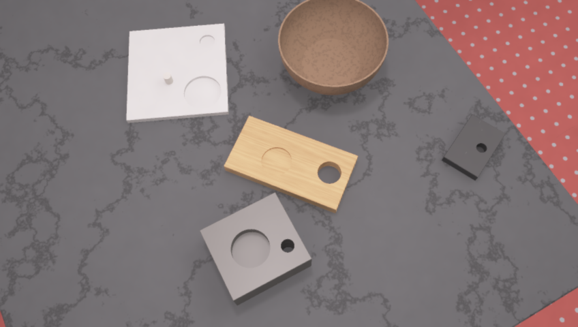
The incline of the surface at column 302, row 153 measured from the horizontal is 0°.
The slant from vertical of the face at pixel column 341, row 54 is 90°.
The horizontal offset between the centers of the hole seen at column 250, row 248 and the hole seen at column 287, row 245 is 4.4 cm.
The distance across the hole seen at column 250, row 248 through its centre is 4.7 cm.
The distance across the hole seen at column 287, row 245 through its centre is 1.7 cm.
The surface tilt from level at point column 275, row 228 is 0°.
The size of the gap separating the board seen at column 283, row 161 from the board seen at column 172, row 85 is 3.2 cm.
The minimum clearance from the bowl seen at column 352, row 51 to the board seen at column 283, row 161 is 6.1 cm.
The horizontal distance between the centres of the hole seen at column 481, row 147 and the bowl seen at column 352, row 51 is 23.9 cm.
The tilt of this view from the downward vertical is 22°.
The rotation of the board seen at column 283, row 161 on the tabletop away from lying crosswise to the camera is 23°.
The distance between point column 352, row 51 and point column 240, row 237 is 32.0 cm.
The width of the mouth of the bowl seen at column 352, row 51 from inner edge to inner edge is 14.3 cm.
